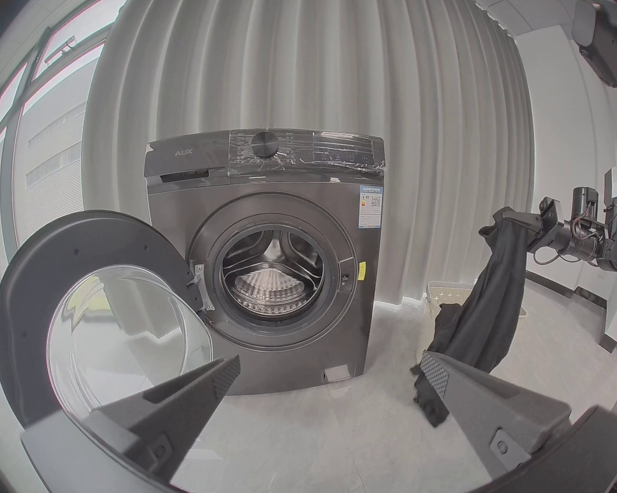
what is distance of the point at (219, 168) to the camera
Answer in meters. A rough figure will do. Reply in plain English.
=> The point at (219, 168) appears at a camera distance of 0.39 m.
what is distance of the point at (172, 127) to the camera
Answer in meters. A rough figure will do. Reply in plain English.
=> The point at (172, 127) appears at a camera distance of 0.66 m.
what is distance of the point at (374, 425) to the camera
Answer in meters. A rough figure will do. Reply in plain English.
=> The point at (374, 425) appears at a camera distance of 0.45 m.
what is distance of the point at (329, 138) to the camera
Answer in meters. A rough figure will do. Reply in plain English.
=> The point at (329, 138) appears at a camera distance of 0.42 m.
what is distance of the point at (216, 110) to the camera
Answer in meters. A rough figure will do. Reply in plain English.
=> The point at (216, 110) appears at a camera distance of 0.70 m.
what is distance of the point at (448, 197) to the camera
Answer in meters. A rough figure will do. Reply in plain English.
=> The point at (448, 197) appears at a camera distance of 1.02 m.
